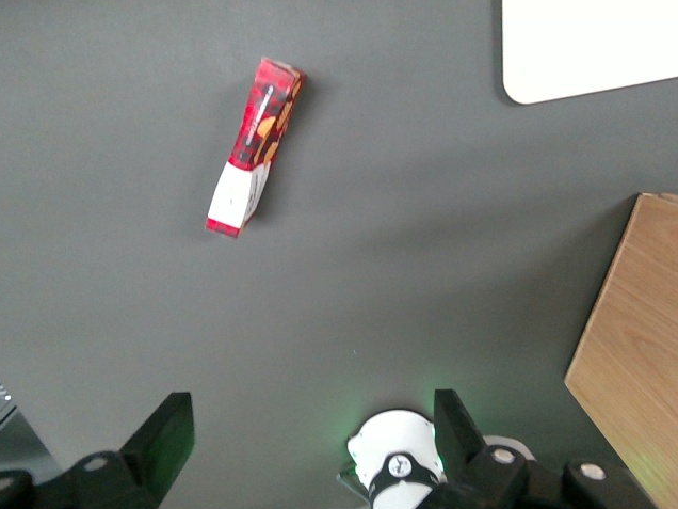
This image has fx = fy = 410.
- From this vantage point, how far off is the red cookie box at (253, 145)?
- about 509 millimeters
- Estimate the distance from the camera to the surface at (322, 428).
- about 803 millimeters
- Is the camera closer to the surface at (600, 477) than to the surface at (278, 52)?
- yes
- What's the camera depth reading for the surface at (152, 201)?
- about 609 millimeters
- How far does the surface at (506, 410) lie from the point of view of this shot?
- about 785 millimeters
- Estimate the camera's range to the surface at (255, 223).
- about 625 millimeters
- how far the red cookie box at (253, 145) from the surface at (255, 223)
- about 146 millimeters
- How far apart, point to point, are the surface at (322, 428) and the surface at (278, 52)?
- about 658 millimeters
